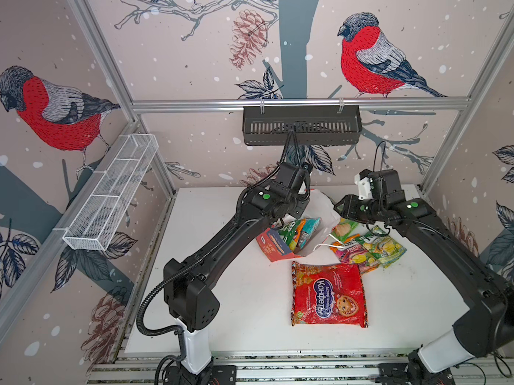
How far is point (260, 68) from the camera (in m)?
0.884
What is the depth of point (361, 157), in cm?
116.8
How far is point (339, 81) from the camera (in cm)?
91.0
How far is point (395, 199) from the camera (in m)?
0.617
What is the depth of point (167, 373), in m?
0.758
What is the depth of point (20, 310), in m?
0.533
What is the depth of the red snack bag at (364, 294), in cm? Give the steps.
True span ≈ 20.4 cm
Opposite edges: (359, 263), (369, 326)
Span in the image = √((369 - 359)² + (326 - 263)²) = 64 px
Focal length ≈ 270 px
Depth = focal length × true span / span in the image = 270 × 20.4 / 64 = 86.1 cm
